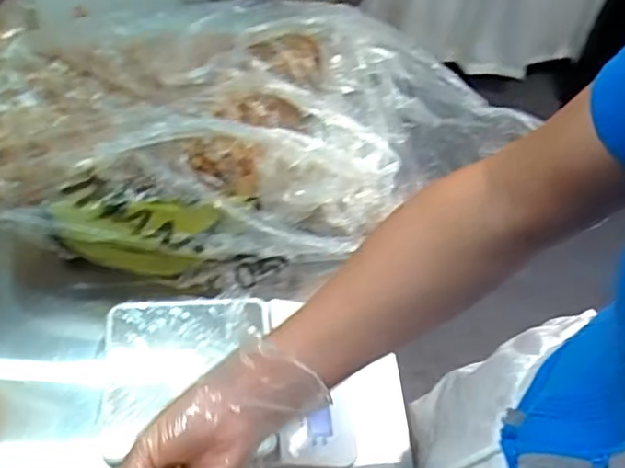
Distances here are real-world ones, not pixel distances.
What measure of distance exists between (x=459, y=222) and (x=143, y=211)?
274mm

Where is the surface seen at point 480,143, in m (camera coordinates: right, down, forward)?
(0.160, -0.085, 0.631)

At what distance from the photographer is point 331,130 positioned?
0.560 metres

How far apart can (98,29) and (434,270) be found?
0.405 meters

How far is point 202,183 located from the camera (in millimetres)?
534

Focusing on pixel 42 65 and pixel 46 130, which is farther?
pixel 42 65

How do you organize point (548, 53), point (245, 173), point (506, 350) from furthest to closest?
point (548, 53) → point (245, 173) → point (506, 350)

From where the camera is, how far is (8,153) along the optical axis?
1.735 feet

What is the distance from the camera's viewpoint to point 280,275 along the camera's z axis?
1.987 ft

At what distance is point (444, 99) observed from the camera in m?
0.647

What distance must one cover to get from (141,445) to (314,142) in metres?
0.301

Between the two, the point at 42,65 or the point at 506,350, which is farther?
the point at 42,65

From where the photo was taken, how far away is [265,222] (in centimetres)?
54.2

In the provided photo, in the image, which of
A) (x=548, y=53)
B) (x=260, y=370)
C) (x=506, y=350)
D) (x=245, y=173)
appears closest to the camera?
(x=260, y=370)

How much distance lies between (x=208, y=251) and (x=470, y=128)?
11.31 inches

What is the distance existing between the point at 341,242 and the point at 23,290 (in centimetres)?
34.4

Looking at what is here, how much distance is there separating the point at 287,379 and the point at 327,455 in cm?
17.4

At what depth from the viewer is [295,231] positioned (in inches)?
21.69

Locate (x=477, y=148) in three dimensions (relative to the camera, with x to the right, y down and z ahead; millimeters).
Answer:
(158, -80, 632)

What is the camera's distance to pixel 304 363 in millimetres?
367

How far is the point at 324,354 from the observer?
0.374m

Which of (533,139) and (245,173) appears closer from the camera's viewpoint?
(533,139)

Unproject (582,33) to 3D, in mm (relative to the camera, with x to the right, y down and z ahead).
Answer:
(829, -613, 2106)
